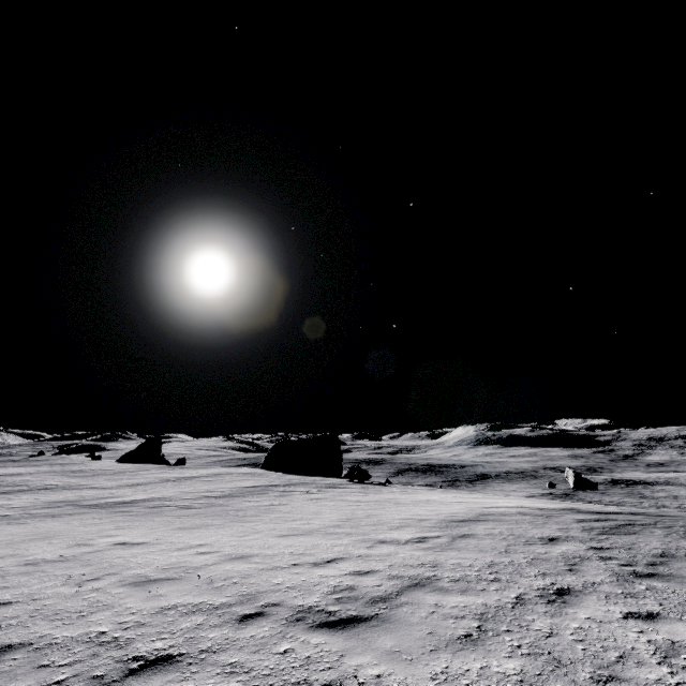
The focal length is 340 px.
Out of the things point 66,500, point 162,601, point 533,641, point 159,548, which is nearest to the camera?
point 533,641

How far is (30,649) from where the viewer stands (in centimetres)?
421

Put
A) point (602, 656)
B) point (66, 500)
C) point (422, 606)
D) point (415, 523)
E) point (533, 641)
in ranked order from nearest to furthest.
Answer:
point (602, 656) < point (533, 641) < point (422, 606) < point (415, 523) < point (66, 500)

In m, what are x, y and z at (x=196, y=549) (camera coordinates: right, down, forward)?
(-3.69, 5.20, 8.64)

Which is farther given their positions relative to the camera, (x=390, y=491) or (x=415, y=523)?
(x=390, y=491)

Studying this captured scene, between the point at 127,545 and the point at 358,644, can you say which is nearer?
the point at 358,644

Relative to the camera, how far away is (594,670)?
344 centimetres

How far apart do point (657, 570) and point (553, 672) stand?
195 inches

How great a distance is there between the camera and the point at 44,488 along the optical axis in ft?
96.7

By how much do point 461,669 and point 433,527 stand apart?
24.4 ft

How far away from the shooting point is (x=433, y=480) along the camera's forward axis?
77.4m

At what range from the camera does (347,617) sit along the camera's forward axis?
467cm

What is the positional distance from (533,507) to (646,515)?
13.8ft

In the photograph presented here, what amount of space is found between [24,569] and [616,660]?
1093 cm

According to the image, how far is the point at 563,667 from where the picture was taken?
3.50 meters

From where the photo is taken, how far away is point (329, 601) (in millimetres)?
5188

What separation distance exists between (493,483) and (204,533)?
79.0 meters

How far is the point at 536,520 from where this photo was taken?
11.5 m

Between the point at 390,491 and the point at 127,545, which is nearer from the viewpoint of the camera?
the point at 127,545

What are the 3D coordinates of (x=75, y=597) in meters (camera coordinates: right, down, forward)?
(-4.53, 4.31, 5.81)

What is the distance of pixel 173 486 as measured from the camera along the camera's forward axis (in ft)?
91.5

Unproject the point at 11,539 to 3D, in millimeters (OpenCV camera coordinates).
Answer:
(-10730, 6362, 11094)

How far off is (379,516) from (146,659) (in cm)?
1013
